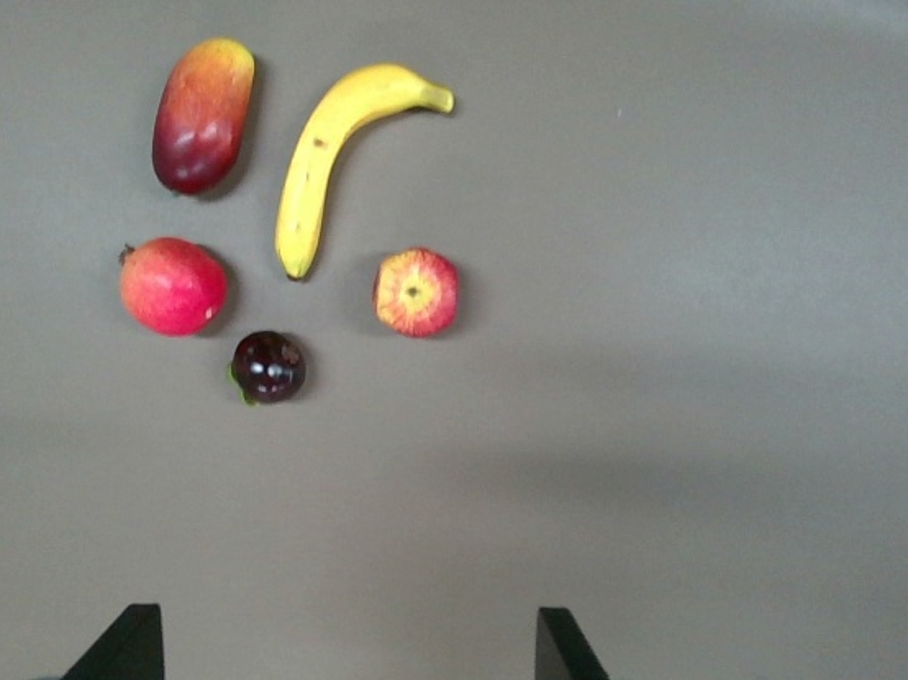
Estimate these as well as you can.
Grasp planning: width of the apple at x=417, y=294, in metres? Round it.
Around 0.06 m.
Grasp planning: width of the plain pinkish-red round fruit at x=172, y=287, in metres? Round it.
Around 0.08 m.
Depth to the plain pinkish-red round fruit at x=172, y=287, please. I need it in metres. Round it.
Around 0.48 m.
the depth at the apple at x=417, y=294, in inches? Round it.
Around 19 in.
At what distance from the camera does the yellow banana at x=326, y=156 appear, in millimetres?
Around 491 mm.
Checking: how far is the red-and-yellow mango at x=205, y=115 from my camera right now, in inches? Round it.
Around 19 in.
